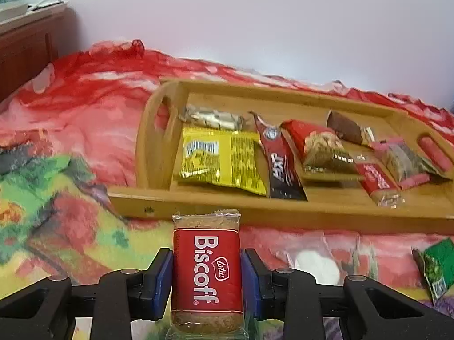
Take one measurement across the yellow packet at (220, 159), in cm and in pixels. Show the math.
Physical size ≈ 6.4 cm
Opposite edges: (182, 156), (255, 163)
Size in the image = √((255 − 182)² + (163 − 156)²) = 73 px
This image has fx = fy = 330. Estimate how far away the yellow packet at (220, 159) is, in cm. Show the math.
Depth = focal length × physical size ÷ size in the image = 330 × 6.4 ÷ 73 = 28.9 cm
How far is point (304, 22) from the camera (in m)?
0.626
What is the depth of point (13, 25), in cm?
45.1
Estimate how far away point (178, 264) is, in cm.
13.2
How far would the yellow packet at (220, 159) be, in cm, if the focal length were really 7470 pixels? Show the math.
Depth = focal length × physical size ÷ size in the image = 7470 × 6.4 ÷ 73 = 654.9 cm
